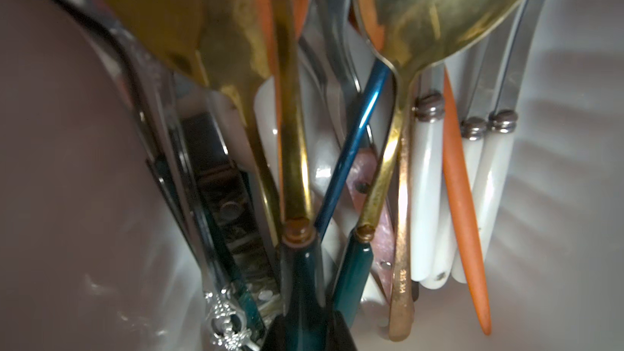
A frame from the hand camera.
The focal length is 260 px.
<question>Wrist camera view: which way, up or down, to aim the gripper at the spoon @ (429, 1)? Reply in plain English.</question>
<answer>In the wrist camera frame, the gripper points at the spoon @ (429, 1) by going up.</answer>
<question>To grab the spoon @ (429, 1), do I steer left or right? Reply in plain English.</question>
<answer>To line up with the spoon @ (429, 1), the gripper must shift right.</answer>
